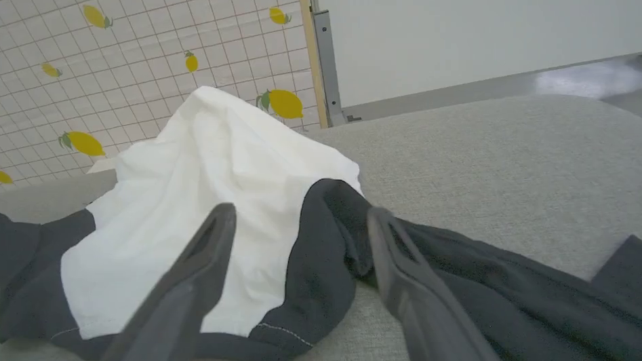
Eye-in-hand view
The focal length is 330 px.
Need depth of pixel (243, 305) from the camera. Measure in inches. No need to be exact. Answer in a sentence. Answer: It's 8 in away.
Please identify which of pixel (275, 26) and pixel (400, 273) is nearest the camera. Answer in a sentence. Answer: Pixel (400, 273) is closer.
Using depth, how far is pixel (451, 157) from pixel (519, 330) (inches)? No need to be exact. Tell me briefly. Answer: ~7 in
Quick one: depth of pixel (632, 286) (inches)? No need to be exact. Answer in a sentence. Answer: The camera is 7 in from pixel (632, 286).
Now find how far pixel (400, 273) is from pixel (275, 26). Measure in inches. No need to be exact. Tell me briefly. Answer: Around 31 in, point to point.
